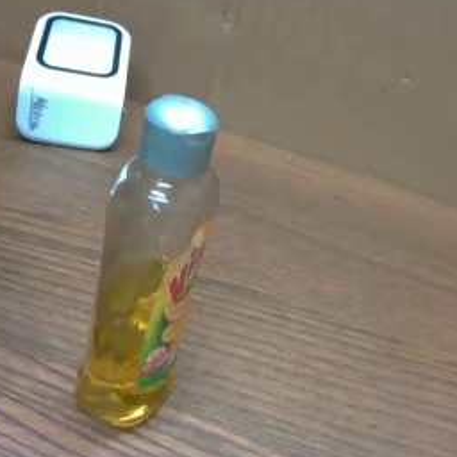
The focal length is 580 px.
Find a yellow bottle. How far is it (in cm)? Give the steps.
Location: (165, 191)
Edges: (104, 250), (195, 272)
Apparent size = sqrt((195 - 104)^2 + (272 - 250)^2) = 94 px
Actual size ≈ 4.1 cm
Depth = focal length * actual size / apparent size = 580 * 4.1 / 94 = 25.3 cm
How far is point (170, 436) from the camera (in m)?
0.290
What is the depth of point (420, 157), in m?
0.618
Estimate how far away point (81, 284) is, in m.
0.372
